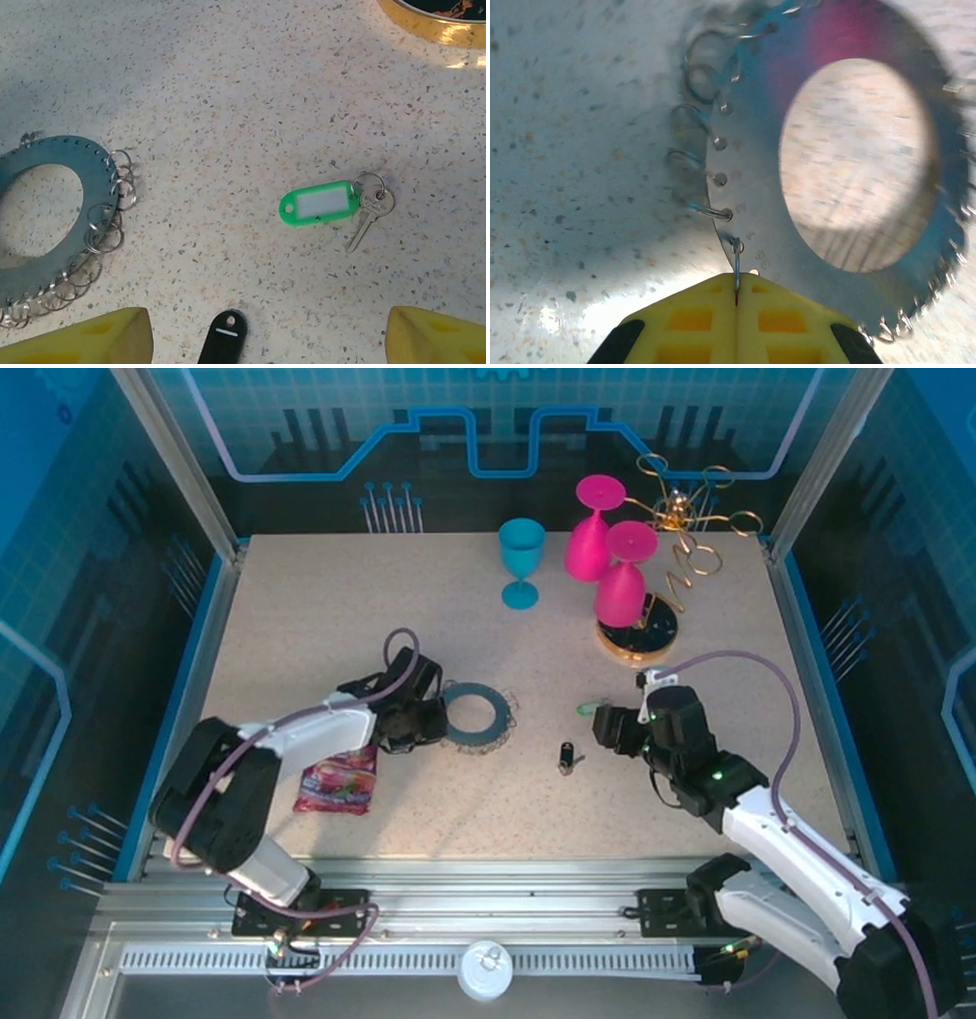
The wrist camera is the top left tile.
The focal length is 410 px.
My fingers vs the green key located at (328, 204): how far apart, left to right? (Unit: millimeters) right by 37mm
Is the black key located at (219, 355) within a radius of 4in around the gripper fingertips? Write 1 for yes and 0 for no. 0
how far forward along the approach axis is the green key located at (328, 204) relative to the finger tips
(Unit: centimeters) 13.8cm
